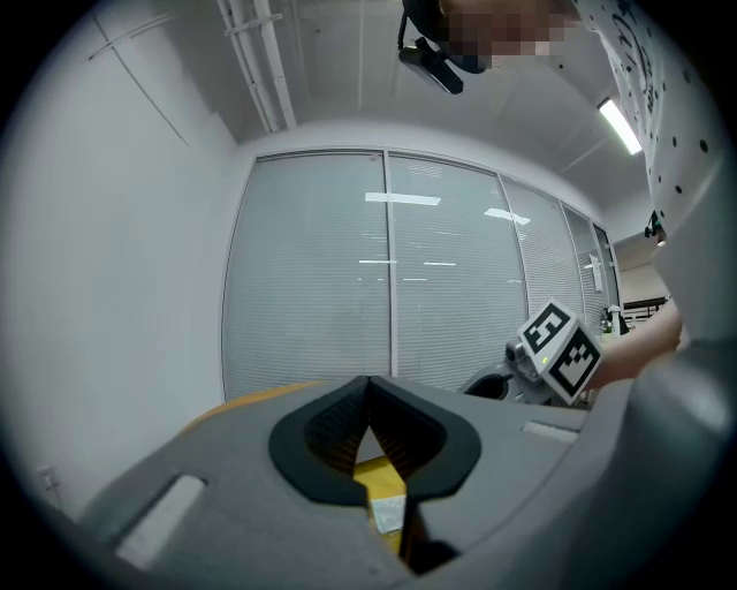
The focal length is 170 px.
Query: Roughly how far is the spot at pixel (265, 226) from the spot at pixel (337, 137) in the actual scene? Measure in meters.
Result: 1.005 m.
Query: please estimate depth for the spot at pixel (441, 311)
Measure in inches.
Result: 41.0 in.
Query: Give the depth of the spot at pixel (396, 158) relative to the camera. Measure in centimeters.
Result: 120.5 cm.
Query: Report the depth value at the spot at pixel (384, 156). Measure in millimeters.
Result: 1188 mm.
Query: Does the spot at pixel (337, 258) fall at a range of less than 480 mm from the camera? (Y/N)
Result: N.
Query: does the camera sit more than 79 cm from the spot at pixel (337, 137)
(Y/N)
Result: Y.
